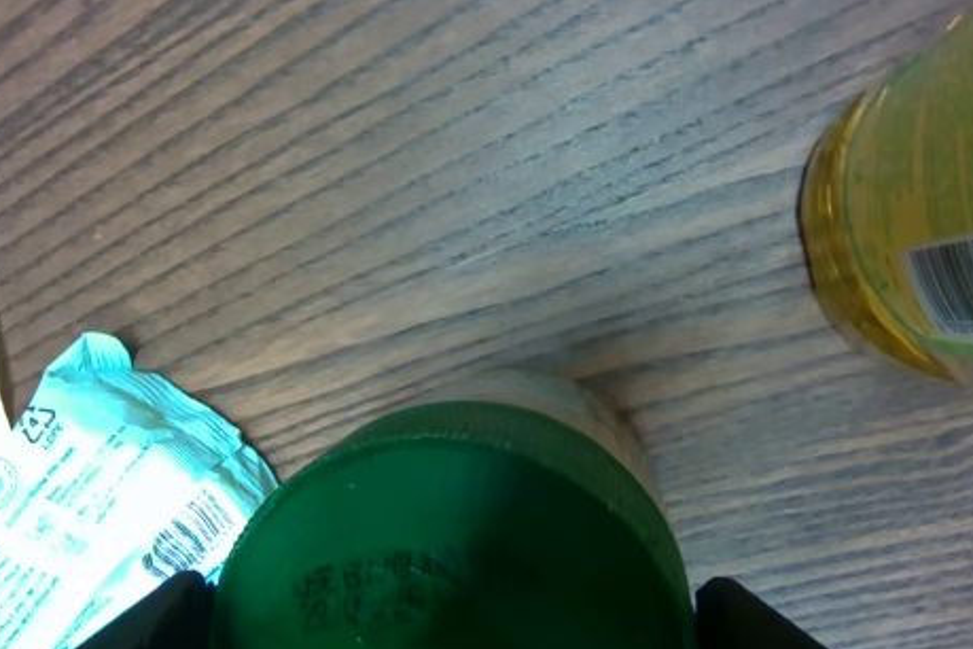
(1) What's the span of the barcode label @ (198,533) along its longest direction? Round it.
Solution: 0.02 m
(2) What's the camera's distance to the green-lidded jar @ (452,597)? Round it.
Solution: 0.08 m
(3) The barcode label @ (198,533) is how far from the green-lidded jar @ (452,597)? Round it.
Solution: 0.10 m
